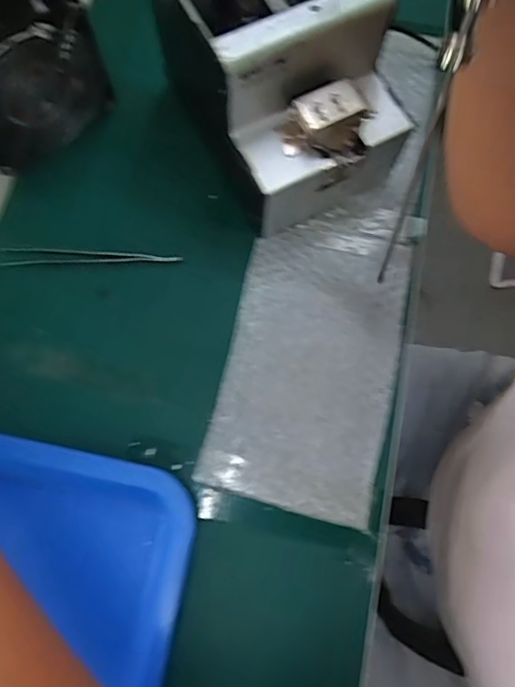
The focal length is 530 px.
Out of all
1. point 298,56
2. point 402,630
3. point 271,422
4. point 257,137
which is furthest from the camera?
point 402,630

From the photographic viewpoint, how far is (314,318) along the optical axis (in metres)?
0.41

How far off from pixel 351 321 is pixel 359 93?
165 millimetres

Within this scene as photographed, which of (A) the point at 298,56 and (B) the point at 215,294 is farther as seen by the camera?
(B) the point at 215,294

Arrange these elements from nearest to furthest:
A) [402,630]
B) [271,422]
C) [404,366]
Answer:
[271,422], [402,630], [404,366]

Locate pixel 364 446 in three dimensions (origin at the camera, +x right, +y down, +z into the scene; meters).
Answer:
(0.077, 0.073, 0.392)

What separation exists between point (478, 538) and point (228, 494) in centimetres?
16.6

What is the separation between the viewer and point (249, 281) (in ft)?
1.34

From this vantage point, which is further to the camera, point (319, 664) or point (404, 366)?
point (404, 366)

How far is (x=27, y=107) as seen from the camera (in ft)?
1.28

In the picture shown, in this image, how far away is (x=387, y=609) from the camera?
1.635 feet

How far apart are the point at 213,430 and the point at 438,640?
26.1 cm

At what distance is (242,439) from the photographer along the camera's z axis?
0.39 meters

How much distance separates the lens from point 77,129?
0.43 metres

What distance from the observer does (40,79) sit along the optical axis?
0.38 metres

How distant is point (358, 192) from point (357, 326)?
0.12 metres

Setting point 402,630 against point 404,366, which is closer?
point 402,630

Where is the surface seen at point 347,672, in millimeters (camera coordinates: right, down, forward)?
(59, 214, 374)

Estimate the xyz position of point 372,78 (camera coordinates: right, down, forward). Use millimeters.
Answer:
(83, -192, 365)

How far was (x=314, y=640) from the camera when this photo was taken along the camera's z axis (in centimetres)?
37.8

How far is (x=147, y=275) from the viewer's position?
1.372ft

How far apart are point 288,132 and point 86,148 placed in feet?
0.65

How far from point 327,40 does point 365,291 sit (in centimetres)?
18.5
